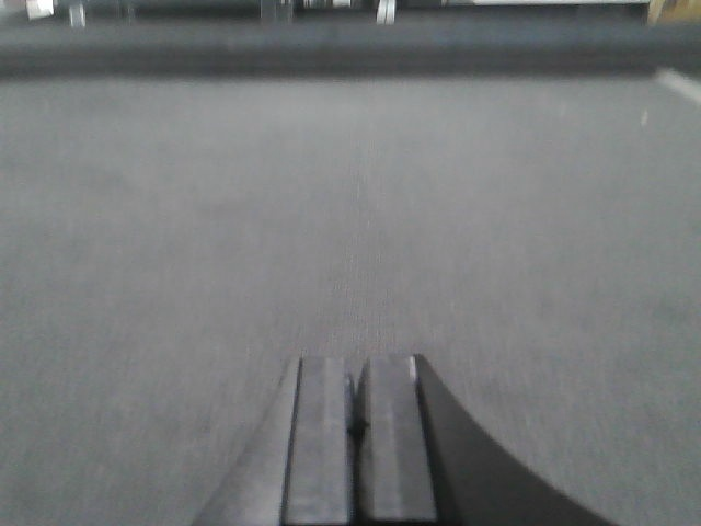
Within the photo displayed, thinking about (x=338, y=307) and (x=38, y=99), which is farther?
(x=38, y=99)

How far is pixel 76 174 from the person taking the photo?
566 millimetres

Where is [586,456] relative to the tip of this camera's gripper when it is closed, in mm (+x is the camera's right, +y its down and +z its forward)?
(115, 73, 146)

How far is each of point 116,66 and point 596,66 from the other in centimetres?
74.6

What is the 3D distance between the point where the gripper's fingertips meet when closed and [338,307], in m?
0.249

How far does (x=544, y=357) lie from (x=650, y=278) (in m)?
0.128

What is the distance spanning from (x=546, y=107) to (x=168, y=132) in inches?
19.11

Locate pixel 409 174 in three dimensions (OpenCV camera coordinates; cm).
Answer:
(6.0, -7.2, 55.6)

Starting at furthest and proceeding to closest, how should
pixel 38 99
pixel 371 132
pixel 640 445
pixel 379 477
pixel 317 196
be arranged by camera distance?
pixel 38 99, pixel 371 132, pixel 317 196, pixel 640 445, pixel 379 477

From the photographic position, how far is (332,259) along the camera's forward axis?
42.2 cm

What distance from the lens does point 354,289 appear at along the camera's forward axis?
0.386m

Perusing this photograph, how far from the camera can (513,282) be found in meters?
0.395

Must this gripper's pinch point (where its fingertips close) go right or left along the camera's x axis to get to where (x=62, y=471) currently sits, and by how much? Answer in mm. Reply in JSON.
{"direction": "left", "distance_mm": 139}

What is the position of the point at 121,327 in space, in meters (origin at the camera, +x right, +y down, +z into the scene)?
(-0.150, 0.054, 0.358)

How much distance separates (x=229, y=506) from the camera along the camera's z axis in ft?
0.235

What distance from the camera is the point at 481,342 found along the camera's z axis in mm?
339

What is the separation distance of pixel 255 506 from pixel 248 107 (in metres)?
0.717

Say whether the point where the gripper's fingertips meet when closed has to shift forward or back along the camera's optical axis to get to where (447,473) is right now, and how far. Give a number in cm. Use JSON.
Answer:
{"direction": "back", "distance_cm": 4.4}

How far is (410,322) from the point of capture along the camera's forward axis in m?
0.355

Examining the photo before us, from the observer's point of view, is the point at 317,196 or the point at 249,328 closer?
the point at 249,328

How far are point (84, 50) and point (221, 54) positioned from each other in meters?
0.217

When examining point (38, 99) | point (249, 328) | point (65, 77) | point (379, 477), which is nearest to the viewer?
point (379, 477)

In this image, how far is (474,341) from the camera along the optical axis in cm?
34.0

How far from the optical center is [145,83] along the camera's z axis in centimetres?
84.3

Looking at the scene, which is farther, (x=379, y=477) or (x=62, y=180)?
(x=62, y=180)

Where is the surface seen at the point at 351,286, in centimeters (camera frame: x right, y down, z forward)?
(0.1, 3.0, 39.0)

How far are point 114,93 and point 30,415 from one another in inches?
24.47
